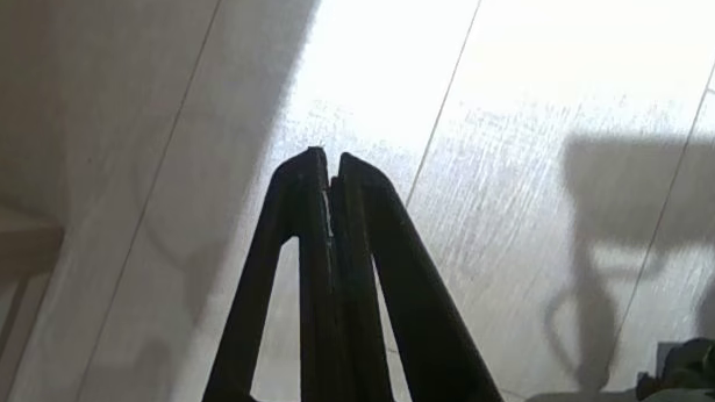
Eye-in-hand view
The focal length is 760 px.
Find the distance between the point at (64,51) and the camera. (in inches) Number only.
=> 23.1
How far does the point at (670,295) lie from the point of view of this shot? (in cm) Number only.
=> 63.7
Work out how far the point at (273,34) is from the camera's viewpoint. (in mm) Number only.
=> 606
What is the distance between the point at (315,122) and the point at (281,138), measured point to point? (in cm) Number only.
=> 3.0
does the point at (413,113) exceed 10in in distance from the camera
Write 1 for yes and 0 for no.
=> 1
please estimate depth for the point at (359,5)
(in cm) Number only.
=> 61.4
